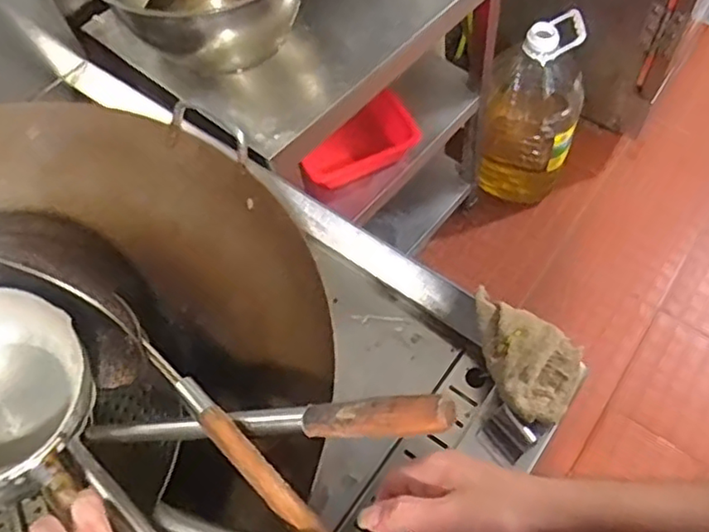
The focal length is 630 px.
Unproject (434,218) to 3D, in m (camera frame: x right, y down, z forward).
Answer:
(0.205, -0.121, 1.585)

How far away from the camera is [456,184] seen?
5.589 ft

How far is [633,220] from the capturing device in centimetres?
174.4

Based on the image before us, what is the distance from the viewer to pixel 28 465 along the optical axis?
596 millimetres

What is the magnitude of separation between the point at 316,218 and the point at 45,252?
304 millimetres

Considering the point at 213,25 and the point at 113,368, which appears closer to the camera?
the point at 113,368

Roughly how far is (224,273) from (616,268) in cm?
139.7

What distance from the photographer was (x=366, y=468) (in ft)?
2.31

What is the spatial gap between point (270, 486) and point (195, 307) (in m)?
0.30

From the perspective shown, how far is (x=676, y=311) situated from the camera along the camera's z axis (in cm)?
157.1

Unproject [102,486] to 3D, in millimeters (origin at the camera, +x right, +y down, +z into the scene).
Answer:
(-209, 186, 575)

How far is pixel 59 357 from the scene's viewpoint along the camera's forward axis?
2.296 feet

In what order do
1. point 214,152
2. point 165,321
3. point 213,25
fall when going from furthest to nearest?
point 213,25 > point 165,321 > point 214,152

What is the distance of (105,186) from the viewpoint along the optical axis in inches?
29.23

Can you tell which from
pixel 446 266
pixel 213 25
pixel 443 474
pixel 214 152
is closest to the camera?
pixel 443 474

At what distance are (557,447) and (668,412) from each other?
0.31 metres

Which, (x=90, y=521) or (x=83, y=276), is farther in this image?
(x=83, y=276)

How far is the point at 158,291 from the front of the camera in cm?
75.8

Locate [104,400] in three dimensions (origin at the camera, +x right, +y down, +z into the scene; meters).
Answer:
(-0.264, 0.144, 0.731)

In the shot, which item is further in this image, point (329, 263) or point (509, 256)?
point (509, 256)

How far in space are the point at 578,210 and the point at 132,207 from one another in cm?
136.0

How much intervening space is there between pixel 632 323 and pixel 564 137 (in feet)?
1.71

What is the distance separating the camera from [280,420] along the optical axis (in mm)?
525
